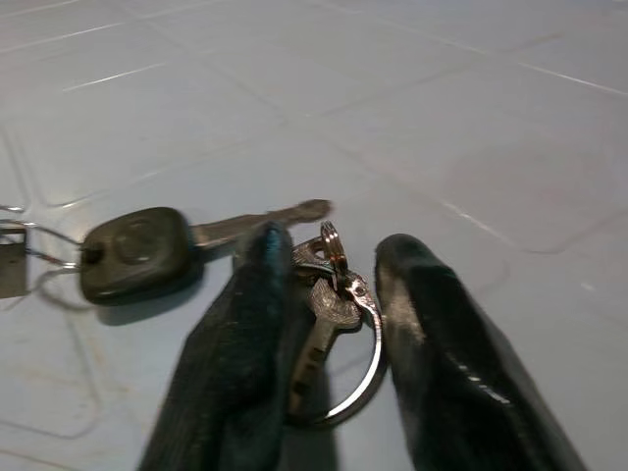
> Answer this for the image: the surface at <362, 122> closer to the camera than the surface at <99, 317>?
no
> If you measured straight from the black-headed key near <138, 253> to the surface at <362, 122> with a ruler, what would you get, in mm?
~115 millimeters
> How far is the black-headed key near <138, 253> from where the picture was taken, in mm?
~121 millimeters
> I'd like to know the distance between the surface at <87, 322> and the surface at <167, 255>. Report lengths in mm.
~31 millimeters
